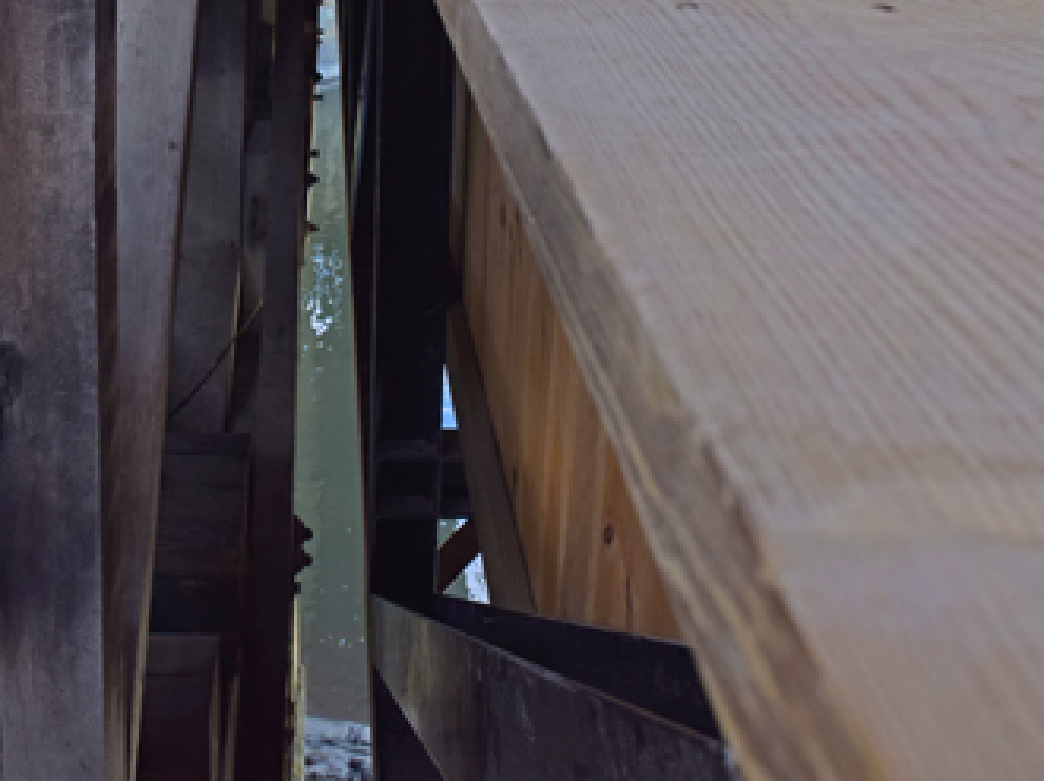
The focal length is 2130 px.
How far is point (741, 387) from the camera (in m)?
2.54
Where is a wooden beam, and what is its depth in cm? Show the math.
Pixel: (485, 475)
Endpoints: (450, 308), (514, 608)
Span in pixels = √((514 - 450)² + (608 - 308)²) = 307 px
Physical span ≈ 57.8 cm
Distance from the camera = focal length × physical span / span in pixels = 2130 × 57.8 / 307 = 401.0 cm
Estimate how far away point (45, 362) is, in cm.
317.8
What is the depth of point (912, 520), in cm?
249.2
